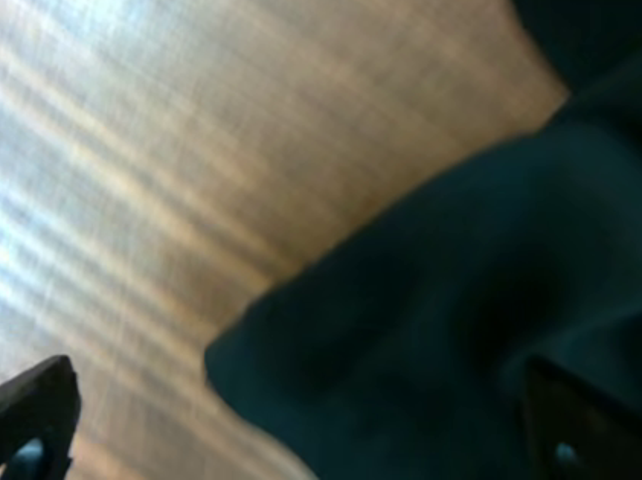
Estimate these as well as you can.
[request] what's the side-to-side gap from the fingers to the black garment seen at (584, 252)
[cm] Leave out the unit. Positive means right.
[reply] 6.9
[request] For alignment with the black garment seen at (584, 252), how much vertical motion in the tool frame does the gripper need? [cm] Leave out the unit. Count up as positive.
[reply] 1.0
